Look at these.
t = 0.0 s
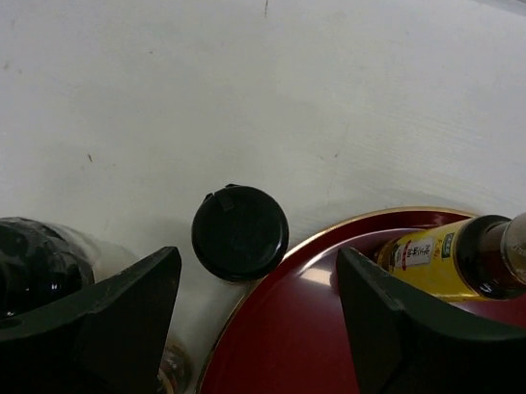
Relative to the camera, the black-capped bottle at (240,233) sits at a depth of 6.2 inches.
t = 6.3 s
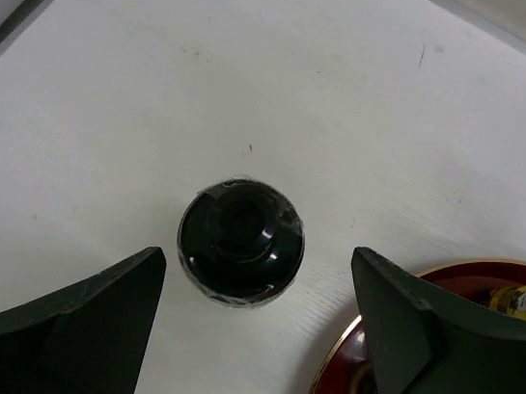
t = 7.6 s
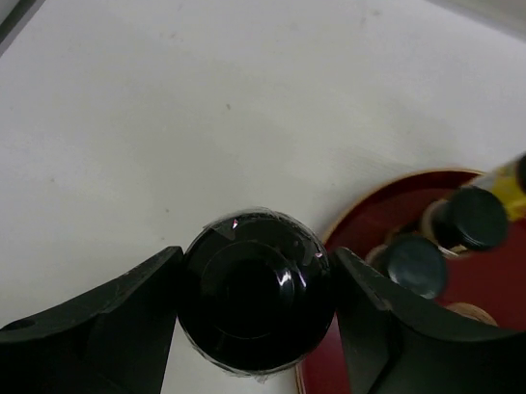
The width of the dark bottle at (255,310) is 2.0 inches.
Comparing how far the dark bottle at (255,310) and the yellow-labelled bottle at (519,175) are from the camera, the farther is the yellow-labelled bottle.
